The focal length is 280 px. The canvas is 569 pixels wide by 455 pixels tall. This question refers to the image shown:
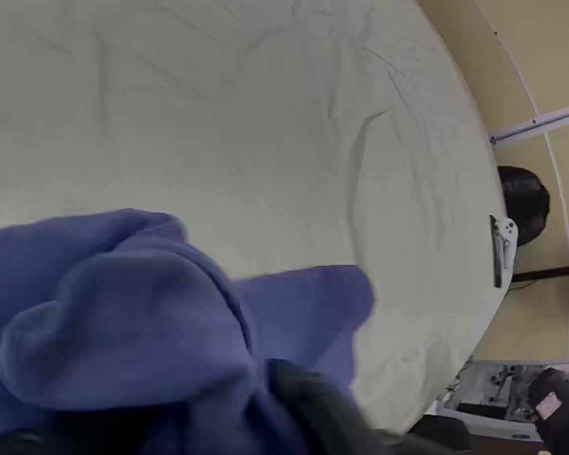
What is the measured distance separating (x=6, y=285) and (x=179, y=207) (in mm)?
81

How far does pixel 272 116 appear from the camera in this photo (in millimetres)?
172

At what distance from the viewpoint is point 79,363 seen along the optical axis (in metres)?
0.053

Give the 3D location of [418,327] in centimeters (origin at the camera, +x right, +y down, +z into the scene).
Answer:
(13.4, 9.3, 25.2)

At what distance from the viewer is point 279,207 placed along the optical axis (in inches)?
6.37

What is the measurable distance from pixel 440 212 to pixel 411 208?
88 mm

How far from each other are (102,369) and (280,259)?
110mm

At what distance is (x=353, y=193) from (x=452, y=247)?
222 millimetres

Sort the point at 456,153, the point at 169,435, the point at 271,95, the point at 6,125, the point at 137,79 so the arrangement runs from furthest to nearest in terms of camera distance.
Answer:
the point at 456,153 → the point at 271,95 → the point at 137,79 → the point at 6,125 → the point at 169,435

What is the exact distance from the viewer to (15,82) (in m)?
0.079

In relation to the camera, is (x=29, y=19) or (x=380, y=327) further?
(x=380, y=327)

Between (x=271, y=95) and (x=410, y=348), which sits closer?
(x=271, y=95)

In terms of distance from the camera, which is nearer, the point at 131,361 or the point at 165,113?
the point at 131,361

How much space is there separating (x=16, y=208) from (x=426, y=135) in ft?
1.371

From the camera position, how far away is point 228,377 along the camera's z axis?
0.068 meters

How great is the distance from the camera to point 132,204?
4.32 inches

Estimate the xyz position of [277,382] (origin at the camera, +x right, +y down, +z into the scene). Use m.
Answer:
(0.000, 0.045, 0.076)

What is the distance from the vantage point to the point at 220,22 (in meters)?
0.163

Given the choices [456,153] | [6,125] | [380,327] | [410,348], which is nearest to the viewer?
[6,125]

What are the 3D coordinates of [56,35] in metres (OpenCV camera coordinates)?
(-0.112, -0.107, 0.093)

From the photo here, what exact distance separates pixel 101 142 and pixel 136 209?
37 mm

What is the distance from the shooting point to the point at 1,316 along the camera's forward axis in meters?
0.056

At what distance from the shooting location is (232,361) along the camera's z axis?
71 millimetres
